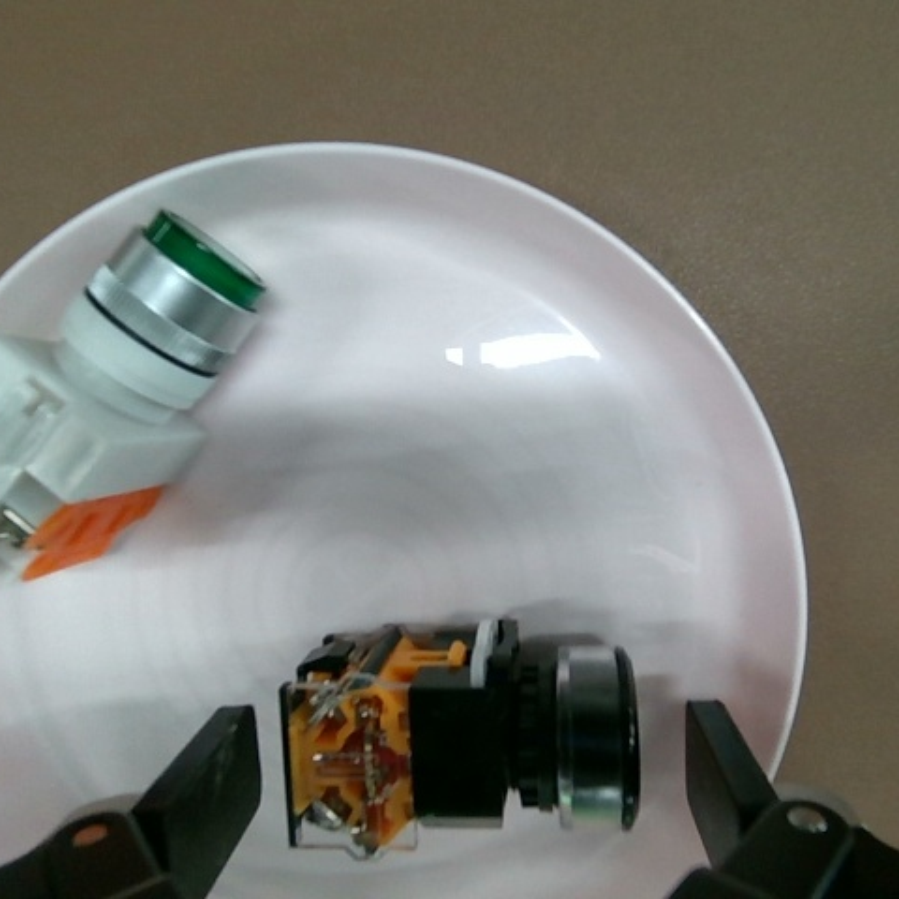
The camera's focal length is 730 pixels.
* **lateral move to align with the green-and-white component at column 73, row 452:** 66 mm left
